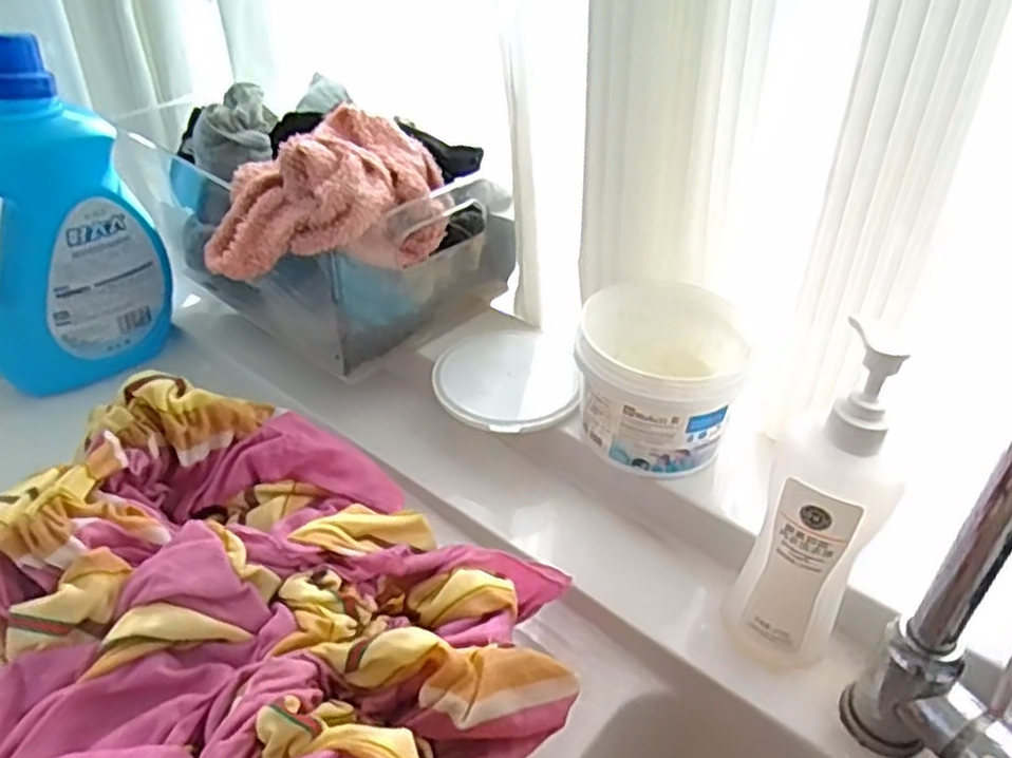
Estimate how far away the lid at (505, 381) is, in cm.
65.9
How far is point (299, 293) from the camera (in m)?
0.652
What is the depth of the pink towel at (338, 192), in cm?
59.7
